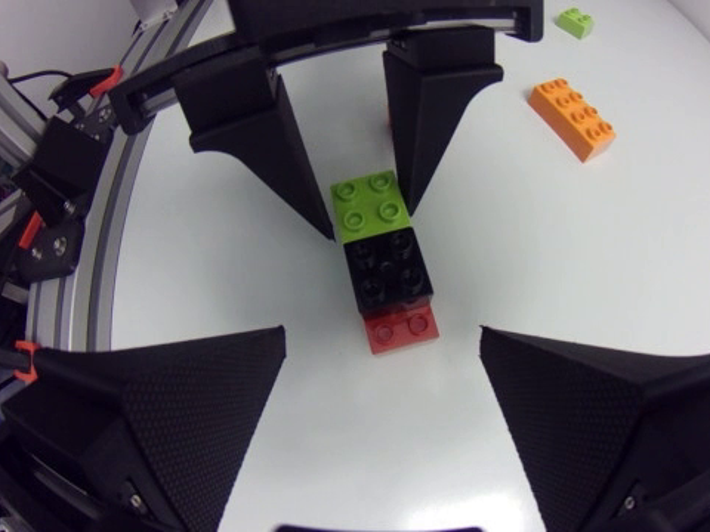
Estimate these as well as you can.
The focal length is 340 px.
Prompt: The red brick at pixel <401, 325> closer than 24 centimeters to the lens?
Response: yes

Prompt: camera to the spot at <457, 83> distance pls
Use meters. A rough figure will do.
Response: around 0.09 meters

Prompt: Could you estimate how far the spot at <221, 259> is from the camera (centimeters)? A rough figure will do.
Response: around 20 centimeters

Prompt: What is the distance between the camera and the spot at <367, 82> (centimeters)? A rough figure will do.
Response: around 23 centimeters

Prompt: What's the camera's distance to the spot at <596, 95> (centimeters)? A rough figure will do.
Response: around 20 centimeters

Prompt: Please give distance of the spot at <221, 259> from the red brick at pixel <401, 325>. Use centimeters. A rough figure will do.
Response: around 12 centimeters

